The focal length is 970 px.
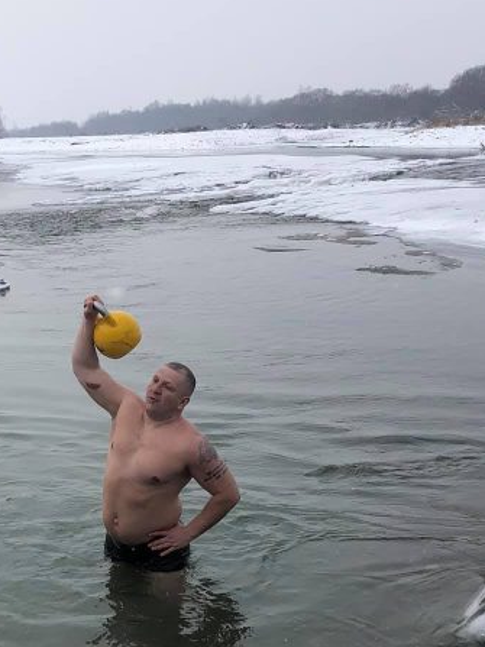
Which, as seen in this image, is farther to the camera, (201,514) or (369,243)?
(369,243)

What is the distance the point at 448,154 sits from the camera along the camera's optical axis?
52.0 metres

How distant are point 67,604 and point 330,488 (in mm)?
2305

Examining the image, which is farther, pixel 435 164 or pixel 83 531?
pixel 435 164

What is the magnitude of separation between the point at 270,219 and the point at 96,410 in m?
17.2

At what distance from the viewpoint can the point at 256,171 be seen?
44159 millimetres

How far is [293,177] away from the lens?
128 feet

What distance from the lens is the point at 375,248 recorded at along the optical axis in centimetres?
1893

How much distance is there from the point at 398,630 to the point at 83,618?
1.60m

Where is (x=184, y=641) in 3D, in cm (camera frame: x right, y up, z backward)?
(-29, -158, -474)

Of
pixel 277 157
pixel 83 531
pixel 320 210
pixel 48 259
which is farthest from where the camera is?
pixel 277 157

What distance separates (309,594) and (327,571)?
0.32 m

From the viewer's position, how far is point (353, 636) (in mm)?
4761

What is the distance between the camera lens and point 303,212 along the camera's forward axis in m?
26.6

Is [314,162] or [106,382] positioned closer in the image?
[106,382]

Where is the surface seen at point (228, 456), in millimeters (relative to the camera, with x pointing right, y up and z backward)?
(-114, -1016, -7385)

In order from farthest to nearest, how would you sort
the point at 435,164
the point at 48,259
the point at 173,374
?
the point at 435,164
the point at 48,259
the point at 173,374

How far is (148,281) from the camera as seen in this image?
52.4ft

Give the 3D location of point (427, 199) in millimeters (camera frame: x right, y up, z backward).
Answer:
(4872, 3276, -26362)

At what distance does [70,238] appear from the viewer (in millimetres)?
22955

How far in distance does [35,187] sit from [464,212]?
81.6 feet

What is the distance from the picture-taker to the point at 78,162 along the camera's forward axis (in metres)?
64.9

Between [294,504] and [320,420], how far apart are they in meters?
1.90
